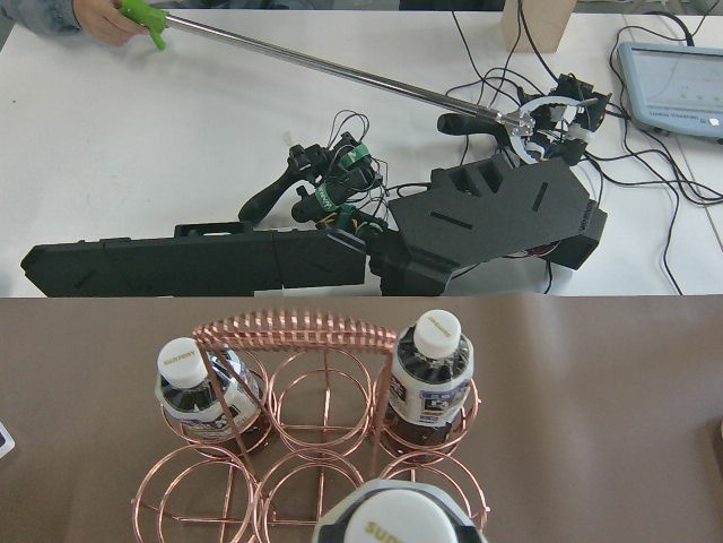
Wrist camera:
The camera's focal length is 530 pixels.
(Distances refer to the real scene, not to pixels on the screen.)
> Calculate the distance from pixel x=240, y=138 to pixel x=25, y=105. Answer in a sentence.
The distance is about 371 millimeters.
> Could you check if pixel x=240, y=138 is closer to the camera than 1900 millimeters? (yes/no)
Yes
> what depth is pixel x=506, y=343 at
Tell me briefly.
Somewhere near 575 millimeters.
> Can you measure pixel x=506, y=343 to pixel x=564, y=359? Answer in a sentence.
I get 63 millimeters.
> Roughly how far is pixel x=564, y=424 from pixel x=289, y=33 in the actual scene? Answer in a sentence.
I'd say 820 millimeters.
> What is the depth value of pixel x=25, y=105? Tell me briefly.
About 873 millimeters.
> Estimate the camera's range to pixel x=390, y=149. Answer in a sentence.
I'd say 847 millimeters.
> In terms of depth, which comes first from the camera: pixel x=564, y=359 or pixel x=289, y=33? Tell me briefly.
Closer: pixel x=564, y=359
